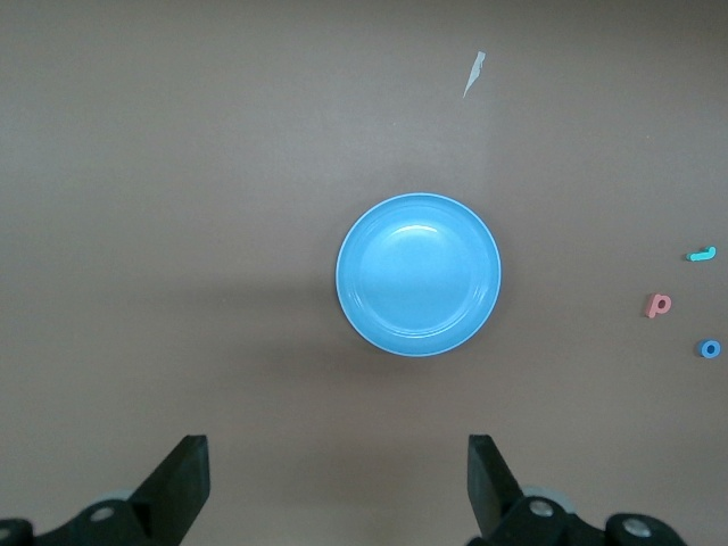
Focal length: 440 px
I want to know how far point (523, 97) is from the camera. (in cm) Around 52.0 centimetres.
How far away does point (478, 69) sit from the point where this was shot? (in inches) Around 20.2 inches.
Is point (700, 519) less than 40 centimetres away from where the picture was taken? No.
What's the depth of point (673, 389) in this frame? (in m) Around 0.586 metres.
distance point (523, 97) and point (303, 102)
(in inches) Around 10.3 inches.
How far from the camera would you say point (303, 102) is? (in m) Around 0.511 metres.
